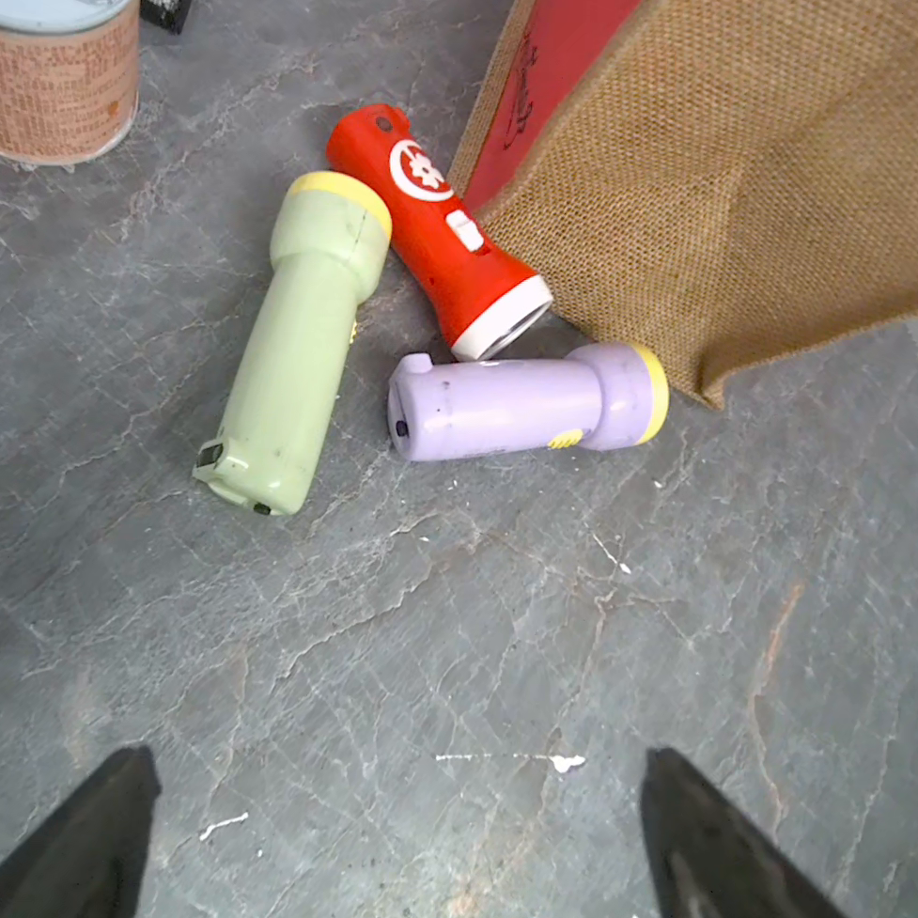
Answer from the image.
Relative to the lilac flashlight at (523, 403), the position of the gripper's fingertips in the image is lower.
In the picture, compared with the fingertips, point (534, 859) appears lower.
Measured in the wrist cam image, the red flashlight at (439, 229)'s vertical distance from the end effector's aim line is 32 millimeters up.
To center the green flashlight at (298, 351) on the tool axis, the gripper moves 35 millimeters to the left and 5 millimeters up.
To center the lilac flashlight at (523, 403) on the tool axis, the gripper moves 51 millimeters to the right and 25 millimeters down.
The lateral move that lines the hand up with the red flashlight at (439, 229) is 18 millimeters to the right.
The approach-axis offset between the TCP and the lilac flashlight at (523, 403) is 168 millimeters.
